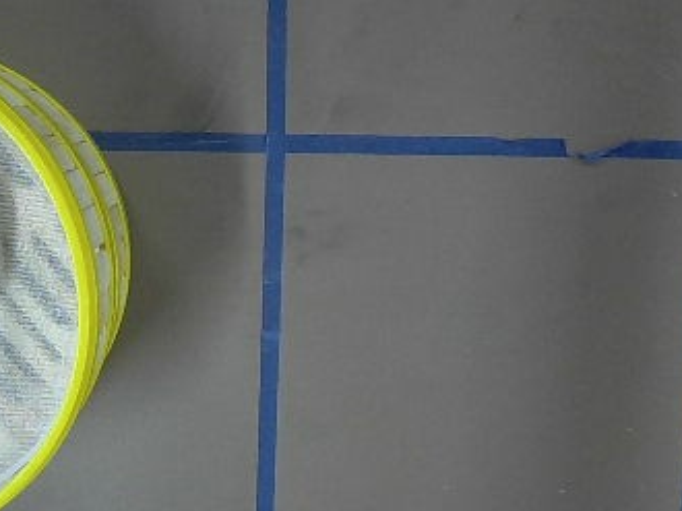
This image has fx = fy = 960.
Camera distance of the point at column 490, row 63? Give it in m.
0.506 meters
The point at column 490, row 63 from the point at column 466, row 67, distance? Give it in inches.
0.5 inches
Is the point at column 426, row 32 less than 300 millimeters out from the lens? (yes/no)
no
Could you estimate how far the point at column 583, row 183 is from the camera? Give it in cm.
52.0 centimeters
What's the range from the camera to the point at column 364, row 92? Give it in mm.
502 millimeters
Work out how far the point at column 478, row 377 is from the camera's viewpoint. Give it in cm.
53.0 centimeters
